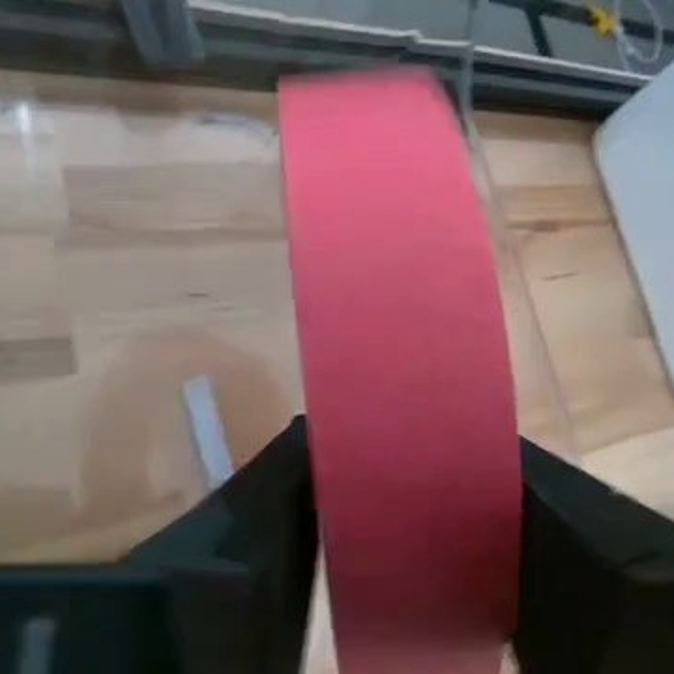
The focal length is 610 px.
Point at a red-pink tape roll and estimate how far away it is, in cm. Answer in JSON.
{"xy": [394, 321], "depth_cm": 7.3}
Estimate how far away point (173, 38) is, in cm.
20.9
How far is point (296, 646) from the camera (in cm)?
8.0
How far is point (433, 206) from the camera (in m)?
0.077
